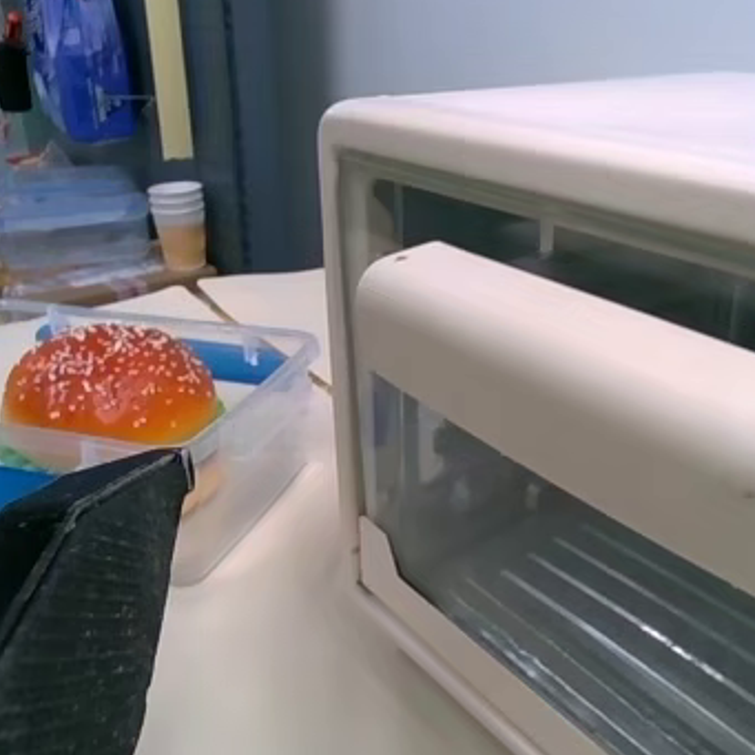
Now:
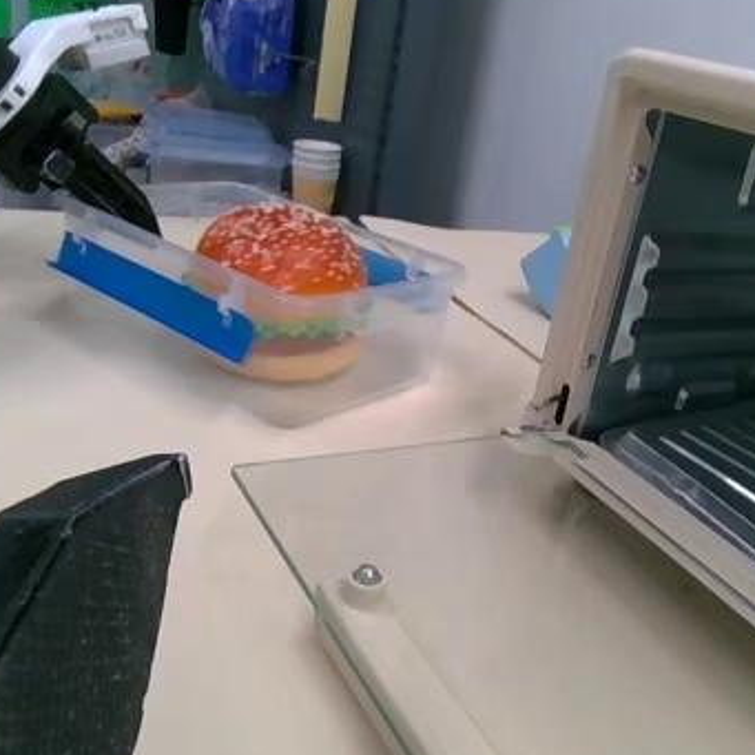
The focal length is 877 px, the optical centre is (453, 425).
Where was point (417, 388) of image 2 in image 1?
[240, 515]
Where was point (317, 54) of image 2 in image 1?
[153, 89]
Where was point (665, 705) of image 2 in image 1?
out of view
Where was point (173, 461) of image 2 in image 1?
on the gripper
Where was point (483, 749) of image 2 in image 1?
out of view
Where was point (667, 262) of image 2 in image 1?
hidden
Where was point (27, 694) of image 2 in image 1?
on the gripper
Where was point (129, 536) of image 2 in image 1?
on the gripper
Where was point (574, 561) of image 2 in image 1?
out of view
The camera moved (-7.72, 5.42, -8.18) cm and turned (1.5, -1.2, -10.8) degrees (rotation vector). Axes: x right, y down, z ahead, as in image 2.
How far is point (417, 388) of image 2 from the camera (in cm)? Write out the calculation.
Match in image 1: (240, 515)
Lens distortion: small
With the camera's turn undone = (240, 515) rotated by (-1.5, 1.2, 10.8) degrees = (244, 498)
Shift in x = 244 - 417 = -173 px
Pixels from centre = 244 - 453 = -209 px
Depth = (focal length * move right - pixels from centre * move ahead) / shift = (877 * (-7.72) - (-209) * (-8.18)) / (-173) = (-6770.44 - 1709.62) / (-173) = -8480.06 / (-173) = 49.0 cm
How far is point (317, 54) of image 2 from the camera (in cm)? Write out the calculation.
Match in image 1: (153, 89)
Lens distortion: small
With the camera's turn undone = (153, 89) rotated by (-1.5, 1.2, 10.8) degrees = (241, 69)
Shift in x = 241 - 317 = -76 px
Pixels from centre = 241 - 453 = -212 px
Depth = (focal length * move right - pixels from centre * move ahead) / shift = (877 * (-7.72) - (-212) * (-8.18)) / (-76) = (-6770.44 - 1734.16) / (-76) = -8504.6 / (-76) = 111.9 cm
